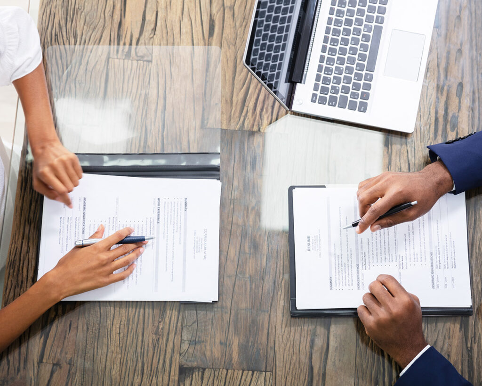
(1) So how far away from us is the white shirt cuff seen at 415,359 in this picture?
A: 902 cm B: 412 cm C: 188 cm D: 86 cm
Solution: D: 86 cm
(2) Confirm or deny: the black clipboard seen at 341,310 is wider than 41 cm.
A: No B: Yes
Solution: A: No
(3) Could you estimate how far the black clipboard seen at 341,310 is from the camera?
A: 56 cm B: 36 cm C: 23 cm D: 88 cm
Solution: D: 88 cm
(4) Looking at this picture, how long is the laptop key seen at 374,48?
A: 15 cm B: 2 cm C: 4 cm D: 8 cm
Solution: D: 8 cm
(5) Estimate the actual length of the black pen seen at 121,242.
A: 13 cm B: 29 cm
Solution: A: 13 cm
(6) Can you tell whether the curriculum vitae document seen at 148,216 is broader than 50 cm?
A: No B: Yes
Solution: A: No
